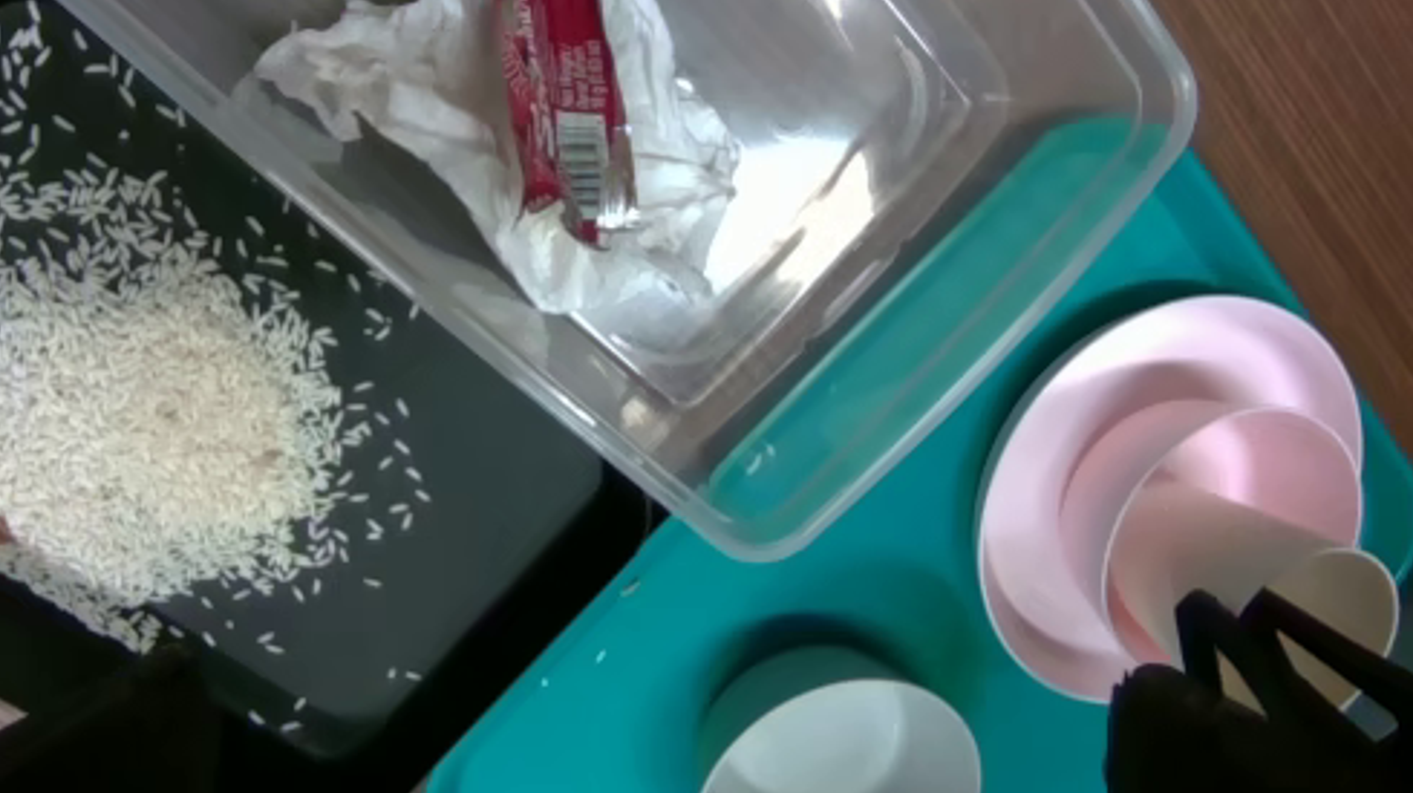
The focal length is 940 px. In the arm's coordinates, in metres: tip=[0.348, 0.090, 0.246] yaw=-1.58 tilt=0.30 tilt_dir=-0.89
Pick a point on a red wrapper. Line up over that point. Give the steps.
Red wrapper: pixel (549, 21)
Going straight down, the gripper lands at: (508, 301)
Error right in the image ≈ 0.014 m
Error up in the image ≈ 0.084 m
Image right, in the arm's axes = (cos(yaw), sin(yaw)) = (cos(-1.58), sin(-1.58)) = (-0.009, -1.000)
Image up, in the arm's axes = (-sin(yaw), cos(yaw)) = (1.000, -0.009)
Move = error right * image right + error up * image up = 0.014 * (-0.009, -1.000) + 0.084 * (1.000, -0.009) = (0.084, -0.015) m
New position = tip + move = (0.348, 0.090) + (0.084, -0.015) = (0.432, 0.075) m
Length of the move = sqrt(0.084^2 + (-0.015)^2) = 0.085 m
Lined up before the move (within 0.02 m)? 0.085 >= 0.02, so no
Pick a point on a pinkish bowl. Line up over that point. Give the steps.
Pinkish bowl: pixel (1160, 353)
Going straight down, the gripper lands at: (508, 301)
Error right in the image ≈ 0.265 m
Error up in the image ≈ -0.035 m
Image right, in the arm's axes = (cos(yaw), sin(yaw)) = (cos(-1.58), sin(-1.58)) = (-0.009, -1.000)
Image up, in the arm's axes = (-sin(yaw), cos(yaw)) = (1.000, -0.009)
Move = error right * image right + error up * image up = 0.265 * (-0.009, -1.000) + (-0.035) * (1.000, -0.009) = (-0.037, -0.265) m
New position = tip + move = (0.348, 0.090) + (-0.037, -0.265) = (0.311, -0.175) m
Length of the move = sqrt((-0.037)^2 + (-0.265)^2) = 0.268 m
Lined up before the move (within 0.02 m)? 0.268 >= 0.02, so no
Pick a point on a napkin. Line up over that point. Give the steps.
Napkin: pixel (433, 93)
Going straight down, the gripper lands at: (508, 301)
Error right in the image ≈ -0.019 m
Error up in the image ≈ 0.063 m
Image right, in the arm's axes = (cos(yaw), sin(yaw)) = (cos(-1.58), sin(-1.58)) = (-0.009, -1.000)
Image up, in the arm's axes = (-sin(yaw), cos(yaw)) = (1.000, -0.009)
Move = error right * image right + error up * image up = -0.019 * (-0.009, -1.000) + 0.063 * (1.000, -0.009) = (0.063, 0.018) m
New position = tip + move = (0.348, 0.090) + (0.063, 0.018) = (0.411, 0.108) m
Length of the move = sqrt(0.063^2 + 0.018^2) = 0.066 m
Lined up before the move (within 0.02 m)? 0.066 >= 0.02, so no
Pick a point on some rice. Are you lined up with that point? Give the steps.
Rice: pixel (119, 396)
Going straight down, the gripper lands at: (508, 301)
Error right in the image ≈ -0.128 m
Error up in the image ≈ -0.034 m
Image right, in the arm's axes = (cos(yaw), sin(yaw)) = (cos(-1.58), sin(-1.58)) = (-0.009, -1.000)
Image up, in the arm's axes = (-sin(yaw), cos(yaw)) = (1.000, -0.009)
Move = error right * image right + error up * image up = -0.128 * (-0.009, -1.000) + (-0.034) * (1.000, -0.009) = (-0.033, 0.128) m
New position = tip + move = (0.348, 0.090) + (-0.033, 0.128) = (0.315, 0.218) m
Length of the move = sqrt((-0.033)^2 + 0.128^2) = 0.132 m
Lined up (within 0.02 m)? 0.132 >= 0.02, so no
